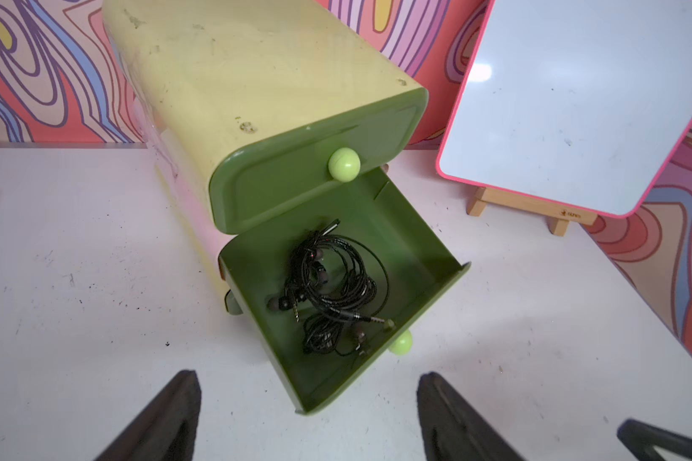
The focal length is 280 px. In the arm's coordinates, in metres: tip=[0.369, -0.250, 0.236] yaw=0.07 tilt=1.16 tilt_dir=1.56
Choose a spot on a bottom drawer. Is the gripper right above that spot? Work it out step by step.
Bottom drawer: at (377, 217)
Spot straight below the gripper: (272, 442)
Offset right in the picture ≈ 0.097 m
Offset up in the picture ≈ 0.195 m
Picture right, in the arm's axes = (cos(yaw), sin(yaw)) = (cos(0.07), sin(0.07)) = (0.998, 0.070)
Picture up, in the arm's axes = (-sin(yaw), cos(yaw)) = (-0.070, 0.998)
Move = offset right · picture right + offset up · picture up = 0.097 · (0.998, 0.070) + 0.195 · (-0.070, 0.998) = (0.083, 0.201) m
New position = tip + move = (0.369, -0.250) + (0.083, 0.201) = (0.452, -0.049) m
Distance to move = √(0.083² + 0.201²) = 0.217 m
Lined up (within 0.02 m)? 0.217 ≥ 0.02, so no
